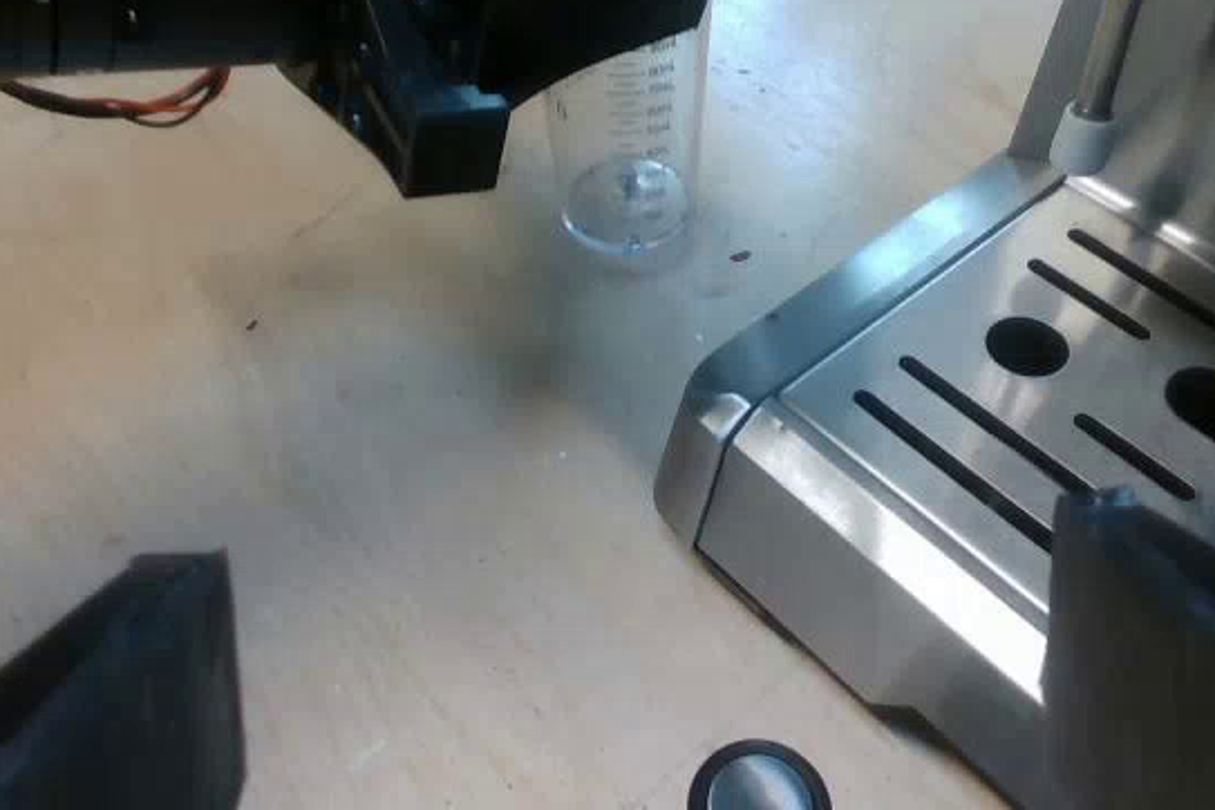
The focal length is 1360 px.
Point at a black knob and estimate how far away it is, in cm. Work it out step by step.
Location: (755, 784)
Endpoints: (692, 784), (822, 784)
Apparent size = 822 − 692 = 130 px
Real size ≈ 2.2 cm
Depth = focal length × real size ÷ apparent size = 1360 × 2.2 ÷ 130 = 23.0 cm
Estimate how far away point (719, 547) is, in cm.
32.5
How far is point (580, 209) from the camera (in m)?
0.390
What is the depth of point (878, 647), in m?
0.296
